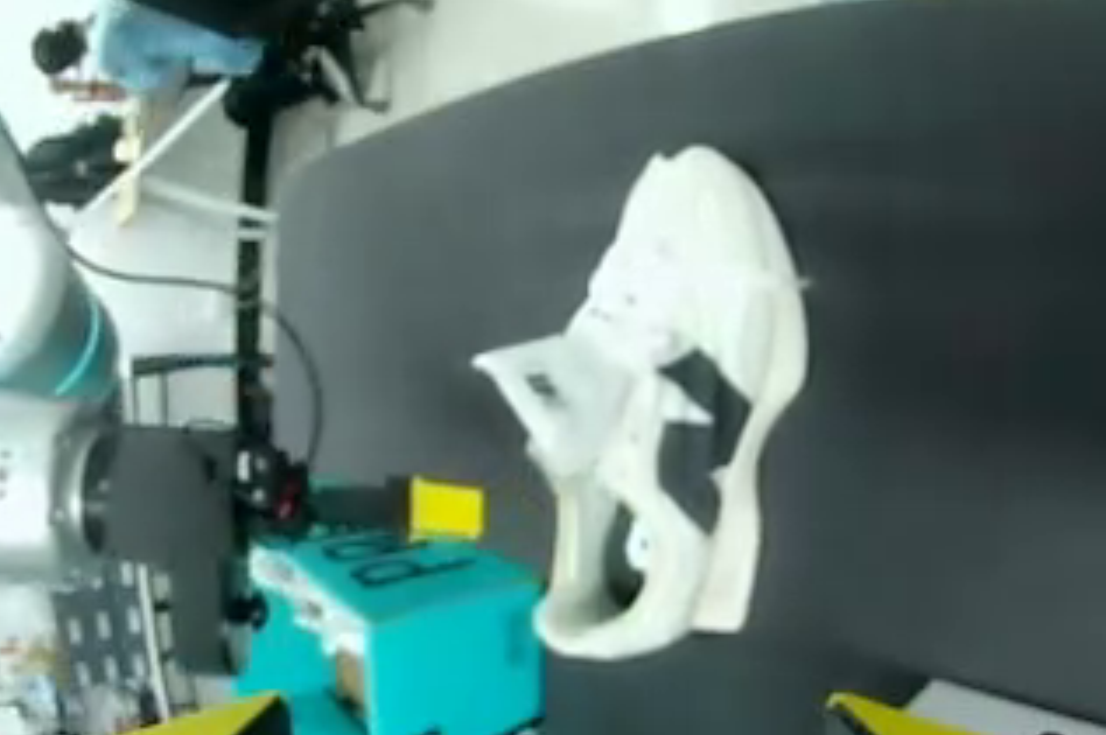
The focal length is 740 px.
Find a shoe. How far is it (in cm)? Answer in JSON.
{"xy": [649, 407], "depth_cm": 37.4}
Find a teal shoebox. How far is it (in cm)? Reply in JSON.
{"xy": [400, 656], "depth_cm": 49.1}
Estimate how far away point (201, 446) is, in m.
0.303
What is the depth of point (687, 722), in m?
0.474
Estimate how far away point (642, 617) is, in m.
0.385
